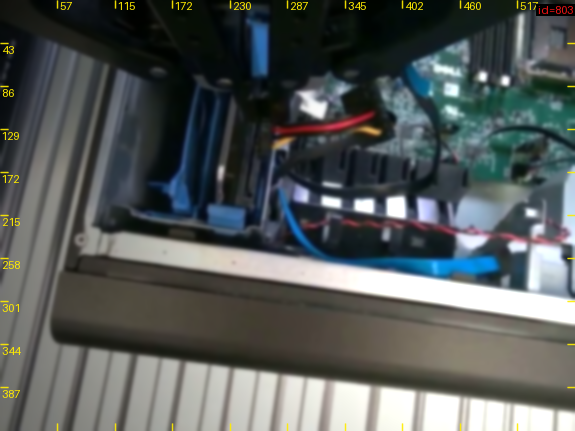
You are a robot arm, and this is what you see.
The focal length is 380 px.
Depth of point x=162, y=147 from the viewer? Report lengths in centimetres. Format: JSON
{"answer_cm": 21.9}
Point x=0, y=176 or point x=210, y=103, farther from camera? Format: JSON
{"answer": "point x=0, y=176"}
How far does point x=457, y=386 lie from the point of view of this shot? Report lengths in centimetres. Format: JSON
{"answer_cm": 15.6}
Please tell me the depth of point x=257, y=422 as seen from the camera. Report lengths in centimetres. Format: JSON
{"answer_cm": 30.7}
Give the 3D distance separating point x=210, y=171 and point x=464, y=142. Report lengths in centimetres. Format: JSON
{"answer_cm": 23.1}
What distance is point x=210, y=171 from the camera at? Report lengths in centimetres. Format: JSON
{"answer_cm": 20.9}
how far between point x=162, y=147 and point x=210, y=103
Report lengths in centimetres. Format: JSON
{"answer_cm": 3.7}
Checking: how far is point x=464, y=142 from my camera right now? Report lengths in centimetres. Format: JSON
{"answer_cm": 32.6}
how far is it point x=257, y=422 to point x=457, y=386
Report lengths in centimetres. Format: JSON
{"answer_cm": 20.3}
